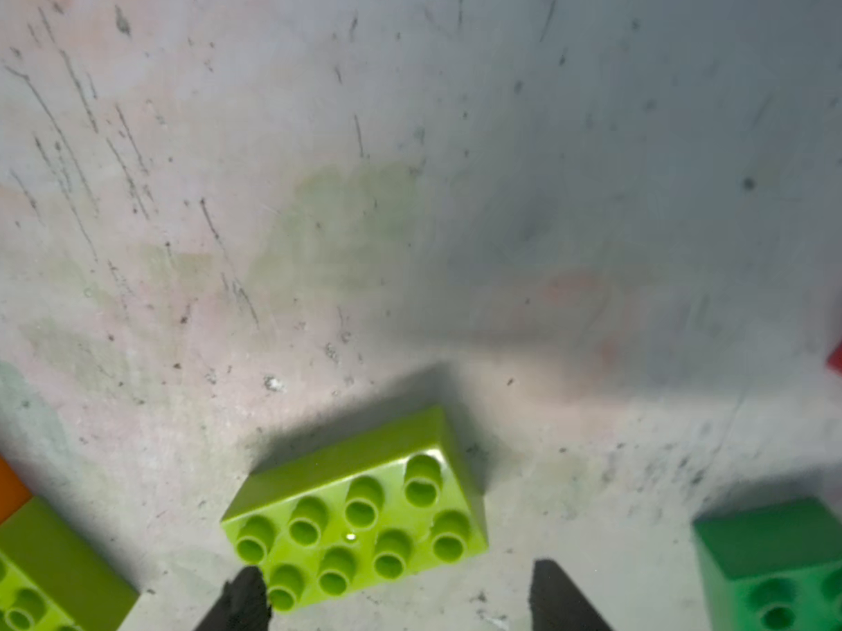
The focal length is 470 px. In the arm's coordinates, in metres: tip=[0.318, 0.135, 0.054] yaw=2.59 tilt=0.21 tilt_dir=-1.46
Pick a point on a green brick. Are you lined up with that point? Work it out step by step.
Green brick: pixel (364, 514)
Where the gripper would land: (401, 502)
Gap right in the image ~ -0.009 m
Gap up in the image ~ -0.004 m
Image right, in the arm's axes = (cos(yaw), sin(yaw)) = (cos(2.59), sin(2.59)) = (-0.852, 0.524)
Image up, in the arm's axes = (-sin(yaw), cos(yaw)) = (-0.524, -0.852)
Move = gap right * image right + gap up * image up = -0.009 * (-0.852, 0.524) + (-0.004) * (-0.524, -0.852) = (0.010, -0.001) m
New position = tip + move = (0.318, 0.135) + (0.010, -0.001) = (0.328, 0.134) m
Length of the move = sqrt(0.010**2 + (-0.001)**2) = 0.010 m
Lined up (within 0.02 m)? 0.010 < 0.02, so yes
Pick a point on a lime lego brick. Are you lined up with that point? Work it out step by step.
Lime lego brick: pixel (46, 600)
Where the gripper would land: (401, 502)
Gap right in the image ~ -0.109 m
Gap up in the image ~ -0.045 m
Image right, in the arm's axes = (cos(yaw), sin(yaw)) = (cos(2.59), sin(2.59)) = (-0.852, 0.524)
Image up, in the arm's axes = (-sin(yaw), cos(yaw)) = (-0.524, -0.852)
Move = gap right * image right + gap up * image up = -0.109 * (-0.852, 0.524) + (-0.045) * (-0.524, -0.852) = (0.116, -0.019) m
New position = tip + move = (0.318, 0.135) + (0.116, -0.019) = (0.434, 0.116) m
Length of the move = sqrt(0.116**2 + (-0.019)**2) = 0.118 m
Lined up (within 0.02 m)? 0.118 >= 0.02, so no
